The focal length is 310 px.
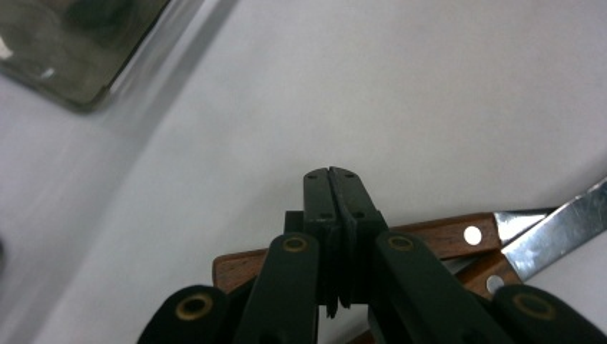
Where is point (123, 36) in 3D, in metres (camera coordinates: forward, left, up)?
(0.116, 0.067, 0.051)

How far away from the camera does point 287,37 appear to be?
13.0 centimetres

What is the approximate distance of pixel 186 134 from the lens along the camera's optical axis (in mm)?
121

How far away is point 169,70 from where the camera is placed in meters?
0.126

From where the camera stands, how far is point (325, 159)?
0.393 feet

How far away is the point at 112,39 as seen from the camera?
0.112 metres

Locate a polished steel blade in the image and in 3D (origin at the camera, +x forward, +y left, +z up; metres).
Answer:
(566, 224), at (0.109, -0.093, -0.018)

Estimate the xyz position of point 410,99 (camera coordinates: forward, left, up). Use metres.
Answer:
(0.126, -0.043, 0.029)

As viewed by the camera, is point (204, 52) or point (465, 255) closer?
point (465, 255)

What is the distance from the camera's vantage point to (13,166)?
117 mm

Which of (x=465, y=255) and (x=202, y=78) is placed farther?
(x=202, y=78)

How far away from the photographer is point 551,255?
107 millimetres

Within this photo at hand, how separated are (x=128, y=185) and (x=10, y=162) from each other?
0.152ft

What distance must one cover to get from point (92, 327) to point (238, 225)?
0.197 ft

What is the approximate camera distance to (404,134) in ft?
0.402

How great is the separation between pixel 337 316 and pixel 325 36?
0.109 m

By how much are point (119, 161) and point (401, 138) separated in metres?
0.109
